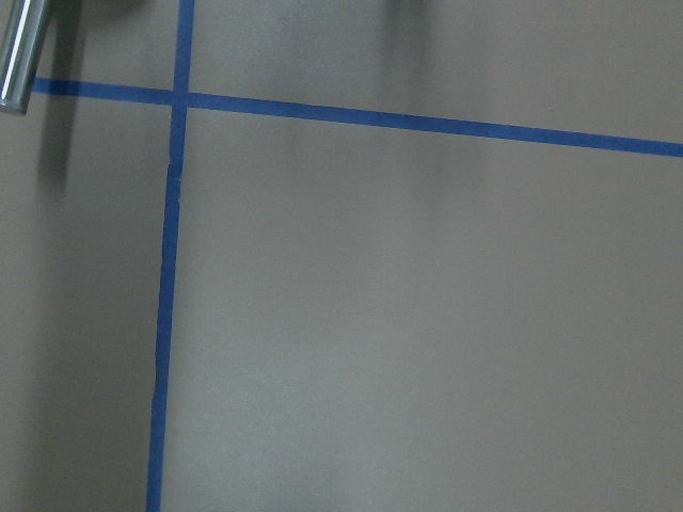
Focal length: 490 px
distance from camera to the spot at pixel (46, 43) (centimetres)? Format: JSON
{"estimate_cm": 32.2}
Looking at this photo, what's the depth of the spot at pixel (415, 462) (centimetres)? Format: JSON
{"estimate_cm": 36.1}
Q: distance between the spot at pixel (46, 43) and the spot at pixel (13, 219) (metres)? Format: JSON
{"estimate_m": 0.118}
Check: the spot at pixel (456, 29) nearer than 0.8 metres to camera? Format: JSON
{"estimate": true}
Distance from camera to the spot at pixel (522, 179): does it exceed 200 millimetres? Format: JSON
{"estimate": true}
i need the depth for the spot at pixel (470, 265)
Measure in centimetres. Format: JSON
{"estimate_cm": 35.8}
